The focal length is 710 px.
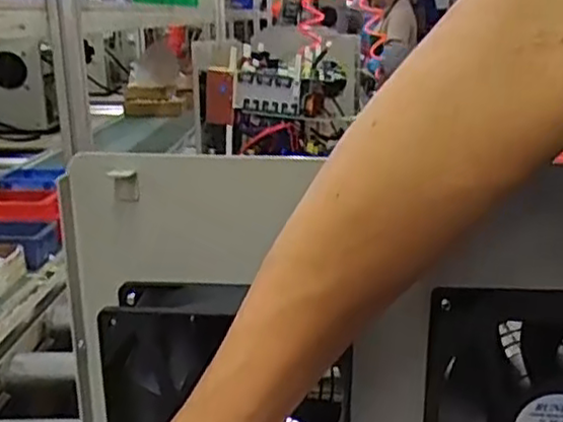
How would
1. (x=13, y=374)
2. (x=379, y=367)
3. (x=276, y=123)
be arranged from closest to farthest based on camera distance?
(x=379, y=367) → (x=13, y=374) → (x=276, y=123)

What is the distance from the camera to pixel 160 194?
35.9 cm

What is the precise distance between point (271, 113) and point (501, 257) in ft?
4.350

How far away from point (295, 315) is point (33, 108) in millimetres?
2051

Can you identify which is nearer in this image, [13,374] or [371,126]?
[371,126]

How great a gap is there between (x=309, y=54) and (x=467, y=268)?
53.93 inches

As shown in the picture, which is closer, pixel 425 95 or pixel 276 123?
pixel 425 95

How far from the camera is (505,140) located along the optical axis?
0.256 meters

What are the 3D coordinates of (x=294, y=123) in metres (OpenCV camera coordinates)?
(0.033, -0.203, 1.659)

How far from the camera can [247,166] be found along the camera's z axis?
0.350m

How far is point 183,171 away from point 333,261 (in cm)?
11.8

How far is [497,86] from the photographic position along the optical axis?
0.264 m

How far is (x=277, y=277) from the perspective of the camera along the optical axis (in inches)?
10.92

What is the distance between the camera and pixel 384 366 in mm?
396

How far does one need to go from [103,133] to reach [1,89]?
1.419 feet

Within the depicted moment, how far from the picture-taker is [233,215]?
1.178 feet

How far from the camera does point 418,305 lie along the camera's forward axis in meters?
0.369

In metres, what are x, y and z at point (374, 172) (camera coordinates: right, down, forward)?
(0.035, -0.014, 0.262)

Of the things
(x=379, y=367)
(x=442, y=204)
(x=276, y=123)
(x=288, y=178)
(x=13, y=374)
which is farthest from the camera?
(x=276, y=123)

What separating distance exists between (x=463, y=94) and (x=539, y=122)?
1.19 inches

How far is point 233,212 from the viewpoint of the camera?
1.177ft

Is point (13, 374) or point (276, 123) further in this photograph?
point (276, 123)

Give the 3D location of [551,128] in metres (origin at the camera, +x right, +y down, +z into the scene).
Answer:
(0.099, -0.030, 0.253)
